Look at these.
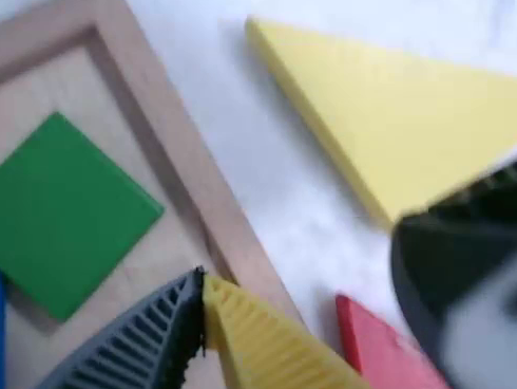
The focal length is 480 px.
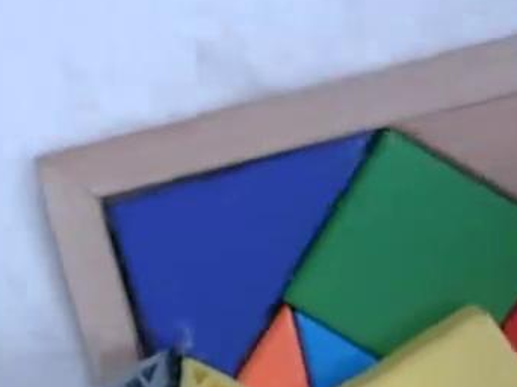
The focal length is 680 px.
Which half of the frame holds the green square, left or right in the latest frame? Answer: Right
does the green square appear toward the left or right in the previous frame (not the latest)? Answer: Left
